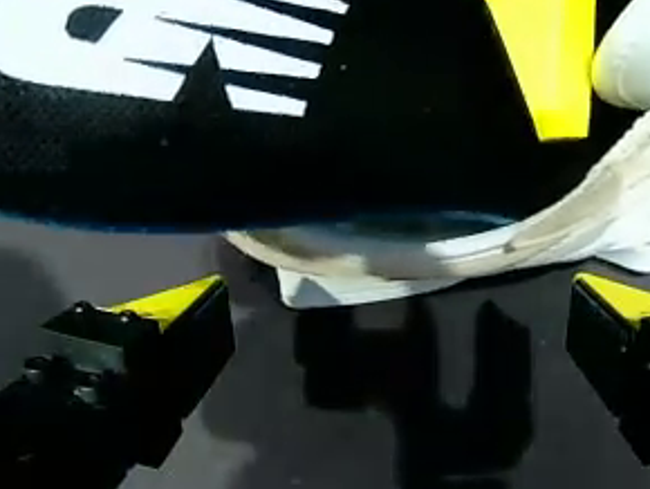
[request] Pick the farther one: the spot at column 169, row 268 or the spot at column 90, row 328.
[reply] the spot at column 169, row 268
[request] Estimate how far from the lens the spot at column 483, row 319 is.
[reply] around 19.0 centimeters
[request] For the log: distance between the spot at column 480, row 487 and the spot at column 483, row 319?
[reply] around 7.7 centimeters
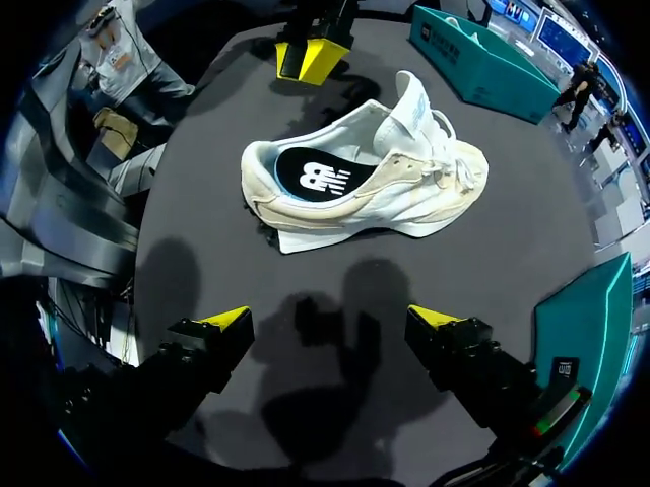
[request] Pick the farther one: the spot at column 396, row 391 or the spot at column 287, row 135.
[reply] the spot at column 287, row 135
[request] Estimate how far from the lens the spot at column 460, row 261 is.
[reply] around 22.6 centimeters
[request] For the log: distance between the spot at column 379, row 76 and the spot at column 396, row 391?
[reply] around 52.2 centimeters
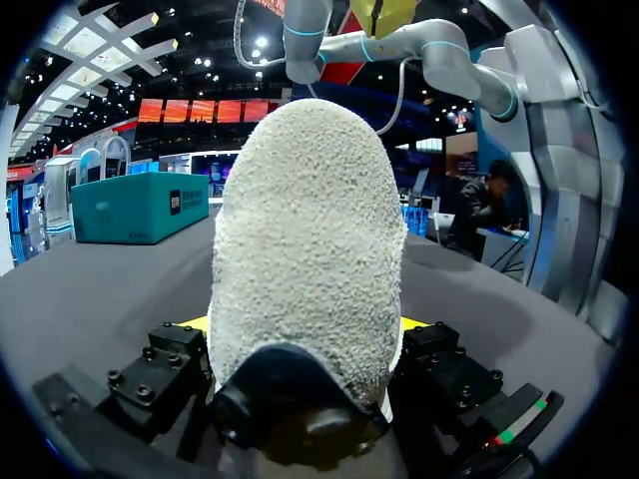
[request] Pick the farther one: the spot at column 464, row 108 or the spot at column 137, row 201.
[reply] the spot at column 464, row 108
[request] Estimate how far from the lens the spot at column 209, row 152 is.
[reply] around 483.1 centimeters
[request] For the log: distance between the spot at column 382, row 371 and the spot at column 340, row 226?
[reply] around 5.4 centimeters
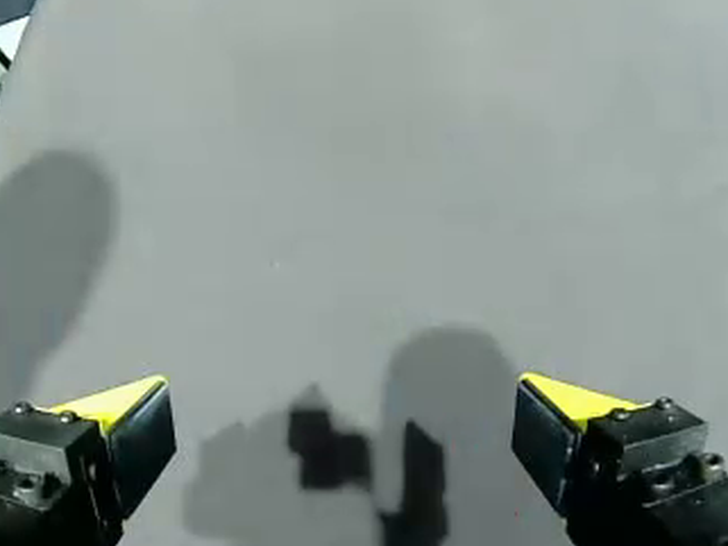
[request] Pick the farther one: the spot at column 570, row 433 or the spot at column 525, row 116.
[reply] the spot at column 525, row 116
[request] Estimate how far from the lens the spot at column 577, row 370 is.
[reply] around 25.2 centimeters
[request] For the log: distance between the spot at column 352, row 277 and the spot at column 597, row 229?
[reply] around 15.6 centimeters
